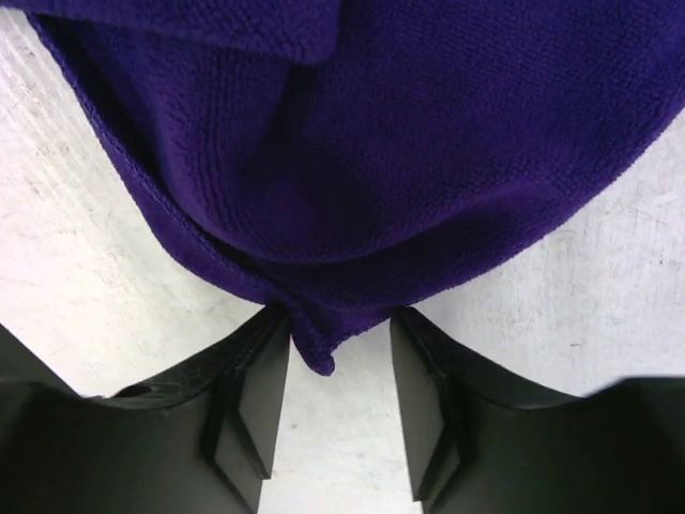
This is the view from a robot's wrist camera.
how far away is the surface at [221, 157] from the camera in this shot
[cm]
9.1cm

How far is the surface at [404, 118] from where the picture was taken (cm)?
10.4cm

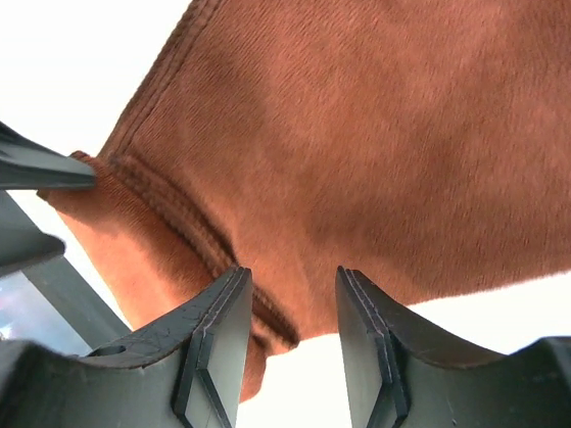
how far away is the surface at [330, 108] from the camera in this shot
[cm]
13.9cm

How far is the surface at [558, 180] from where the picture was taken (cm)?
11.1cm

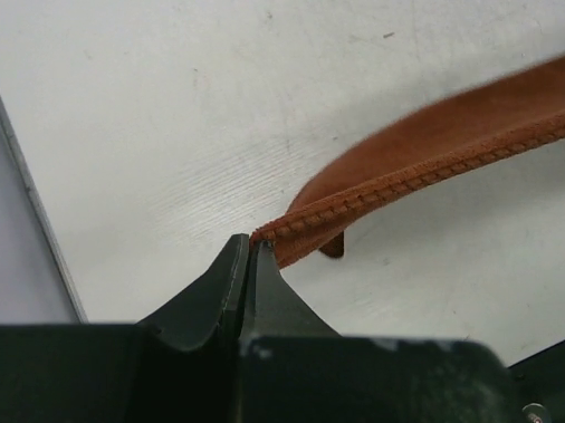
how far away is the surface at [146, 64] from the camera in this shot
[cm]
44.1cm

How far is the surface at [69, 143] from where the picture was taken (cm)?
43.2cm

